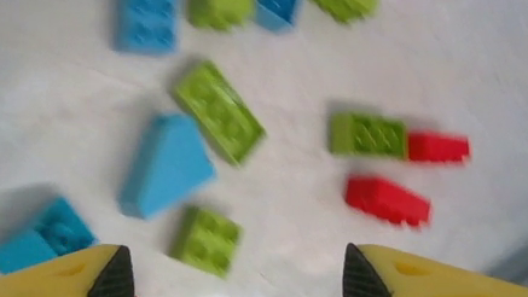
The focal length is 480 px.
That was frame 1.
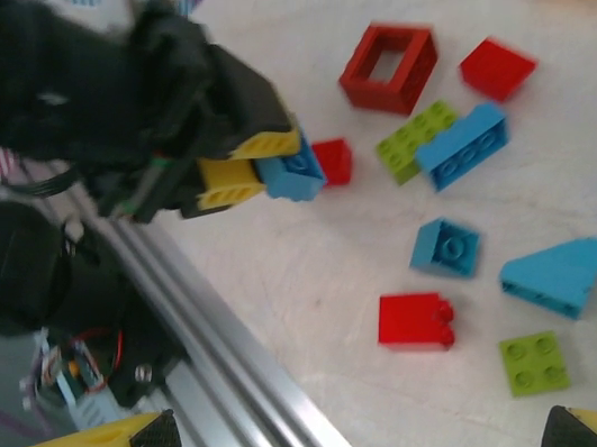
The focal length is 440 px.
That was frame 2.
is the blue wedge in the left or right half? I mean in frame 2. right
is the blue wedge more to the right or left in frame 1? left
